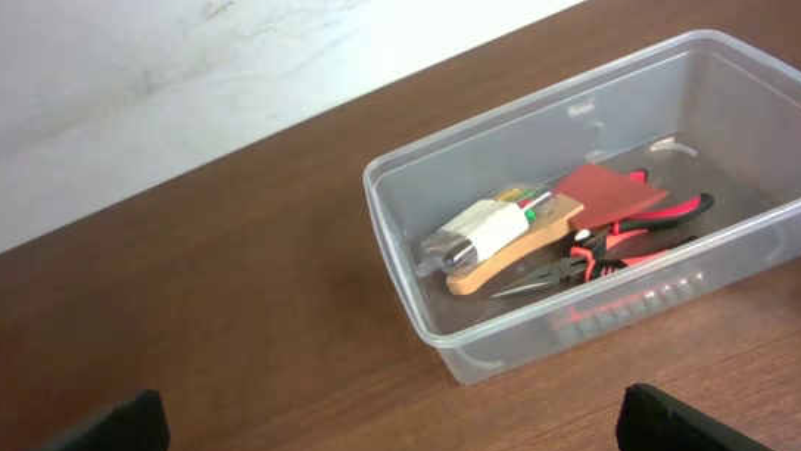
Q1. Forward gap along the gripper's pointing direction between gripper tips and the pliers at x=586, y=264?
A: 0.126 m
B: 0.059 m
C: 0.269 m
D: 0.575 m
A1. C

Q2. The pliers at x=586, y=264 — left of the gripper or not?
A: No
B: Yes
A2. A

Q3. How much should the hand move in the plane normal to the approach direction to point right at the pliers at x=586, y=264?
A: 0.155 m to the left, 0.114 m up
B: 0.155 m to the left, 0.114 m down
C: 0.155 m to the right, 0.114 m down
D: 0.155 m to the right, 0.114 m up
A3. C

